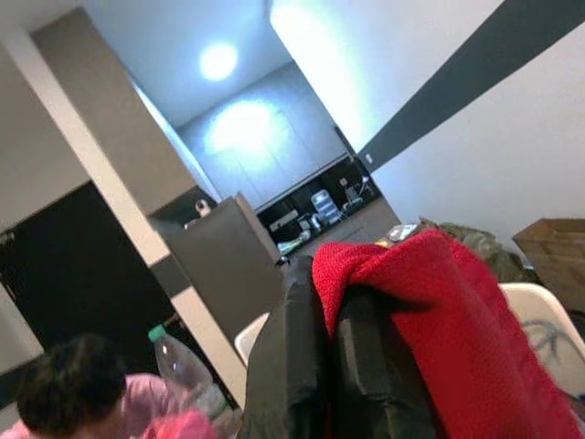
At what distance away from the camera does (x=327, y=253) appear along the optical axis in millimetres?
89

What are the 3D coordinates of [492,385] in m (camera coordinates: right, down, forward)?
(0.043, 0.036, 0.081)

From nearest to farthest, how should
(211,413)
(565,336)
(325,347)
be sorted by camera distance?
(325,347), (565,336), (211,413)

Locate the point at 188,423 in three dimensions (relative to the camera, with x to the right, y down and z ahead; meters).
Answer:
(-0.170, 0.334, 0.618)

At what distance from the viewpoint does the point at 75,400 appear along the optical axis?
0.85 metres

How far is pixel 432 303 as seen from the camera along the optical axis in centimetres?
8.1

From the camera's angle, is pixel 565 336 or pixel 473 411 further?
pixel 565 336

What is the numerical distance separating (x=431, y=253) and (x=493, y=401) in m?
0.03

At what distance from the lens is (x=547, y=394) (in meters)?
0.10

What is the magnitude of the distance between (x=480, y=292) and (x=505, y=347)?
15 millimetres

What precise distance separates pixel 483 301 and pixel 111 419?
1033 mm

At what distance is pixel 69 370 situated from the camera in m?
0.87

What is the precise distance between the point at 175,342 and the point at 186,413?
15.3cm

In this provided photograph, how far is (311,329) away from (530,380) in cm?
6.6

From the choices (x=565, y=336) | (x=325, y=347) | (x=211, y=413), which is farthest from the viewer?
(x=211, y=413)

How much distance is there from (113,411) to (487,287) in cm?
103.0

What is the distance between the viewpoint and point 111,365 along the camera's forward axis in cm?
92.2

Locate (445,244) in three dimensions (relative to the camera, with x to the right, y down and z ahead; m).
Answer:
(0.035, 0.006, 0.085)

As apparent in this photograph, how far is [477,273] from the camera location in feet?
0.32

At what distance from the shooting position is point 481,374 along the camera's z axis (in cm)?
8.1

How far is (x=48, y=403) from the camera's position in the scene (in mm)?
841

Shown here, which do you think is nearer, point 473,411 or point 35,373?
point 473,411

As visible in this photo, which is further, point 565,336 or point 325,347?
point 565,336
